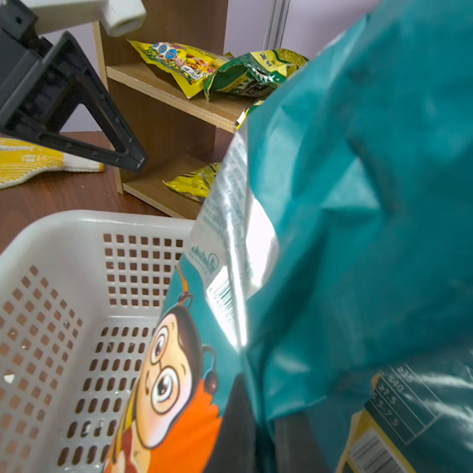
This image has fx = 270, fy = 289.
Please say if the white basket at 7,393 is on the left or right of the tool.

Confirmed: left.

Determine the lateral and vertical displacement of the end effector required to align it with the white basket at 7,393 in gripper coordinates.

Go 160 mm to the left and 79 mm down.

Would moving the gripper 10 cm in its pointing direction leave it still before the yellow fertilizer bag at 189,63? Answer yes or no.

yes

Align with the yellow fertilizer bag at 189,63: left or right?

It's left for the yellow fertilizer bag at 189,63.

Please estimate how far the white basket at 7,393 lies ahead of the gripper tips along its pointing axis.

The white basket at 7,393: 51 mm.

